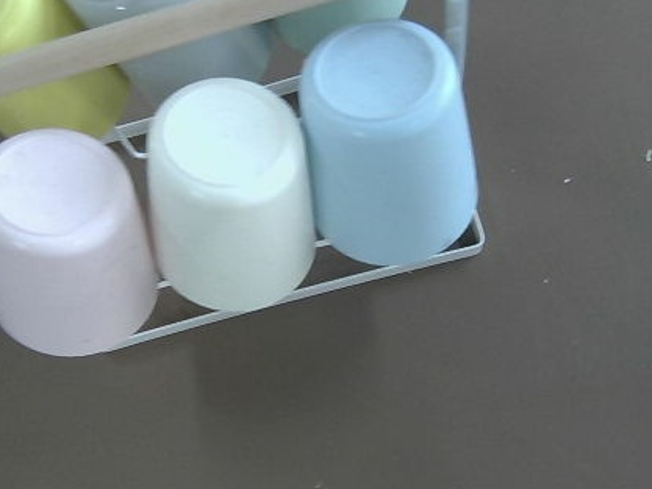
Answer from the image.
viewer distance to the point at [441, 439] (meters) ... 0.378
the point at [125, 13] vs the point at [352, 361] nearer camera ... point at [125, 13]
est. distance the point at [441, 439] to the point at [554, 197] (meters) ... 0.148
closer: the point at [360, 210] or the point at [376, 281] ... point at [360, 210]
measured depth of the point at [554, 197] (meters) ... 0.410
